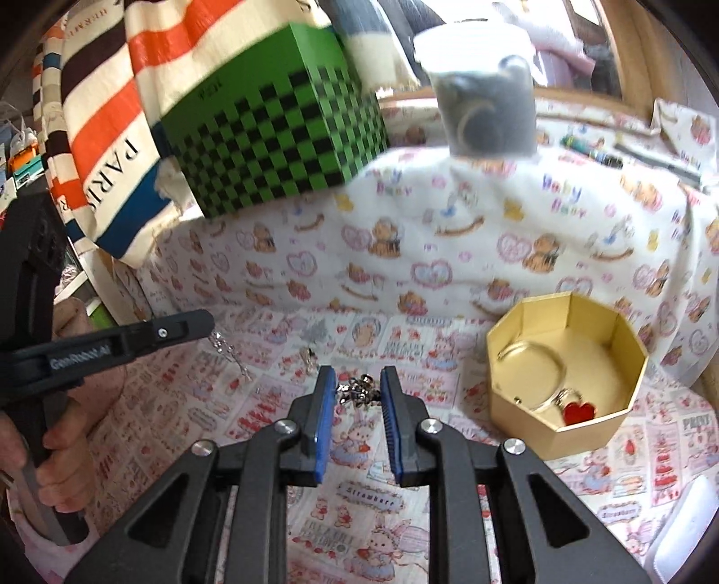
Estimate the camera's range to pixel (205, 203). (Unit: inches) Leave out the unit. 9
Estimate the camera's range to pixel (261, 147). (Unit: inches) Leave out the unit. 7
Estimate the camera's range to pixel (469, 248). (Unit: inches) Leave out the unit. 8
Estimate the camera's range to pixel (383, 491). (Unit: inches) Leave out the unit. 6
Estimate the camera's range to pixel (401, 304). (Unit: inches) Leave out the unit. 11
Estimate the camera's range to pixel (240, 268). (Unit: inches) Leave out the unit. 13
